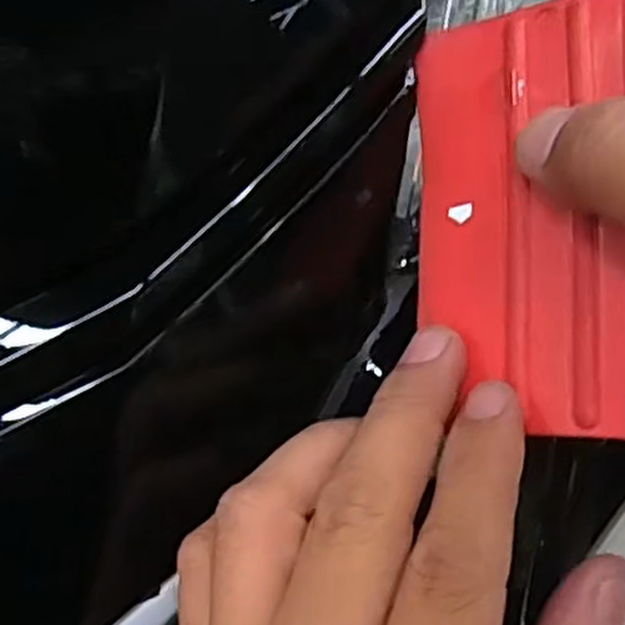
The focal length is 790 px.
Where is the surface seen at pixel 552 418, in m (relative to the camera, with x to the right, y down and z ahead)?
(0.053, 0.023, 0.172)

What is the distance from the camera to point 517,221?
18.4 centimetres

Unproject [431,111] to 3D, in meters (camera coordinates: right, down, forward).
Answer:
(0.030, -0.051, 0.202)

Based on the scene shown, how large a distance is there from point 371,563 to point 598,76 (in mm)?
115

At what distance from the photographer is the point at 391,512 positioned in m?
0.158

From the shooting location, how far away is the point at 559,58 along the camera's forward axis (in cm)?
18.0

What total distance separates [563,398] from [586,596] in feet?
0.135

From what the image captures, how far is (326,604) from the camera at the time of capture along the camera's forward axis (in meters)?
0.151

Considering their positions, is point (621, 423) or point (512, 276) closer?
point (621, 423)

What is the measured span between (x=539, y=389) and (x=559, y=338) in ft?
0.040

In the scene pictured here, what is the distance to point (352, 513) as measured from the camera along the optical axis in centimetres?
15.6

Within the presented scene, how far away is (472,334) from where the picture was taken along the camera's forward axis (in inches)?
7.42

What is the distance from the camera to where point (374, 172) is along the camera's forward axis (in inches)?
8.57

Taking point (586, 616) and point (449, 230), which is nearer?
point (586, 616)

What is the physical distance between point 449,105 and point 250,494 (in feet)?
0.349

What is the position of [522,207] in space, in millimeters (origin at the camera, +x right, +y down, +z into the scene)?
(49, -25, 183)

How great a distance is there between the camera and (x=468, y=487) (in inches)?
6.18

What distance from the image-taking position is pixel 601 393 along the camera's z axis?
0.546ft

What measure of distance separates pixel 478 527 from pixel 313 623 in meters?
0.036

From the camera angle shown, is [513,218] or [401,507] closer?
[401,507]

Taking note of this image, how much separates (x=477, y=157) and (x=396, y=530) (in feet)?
0.301
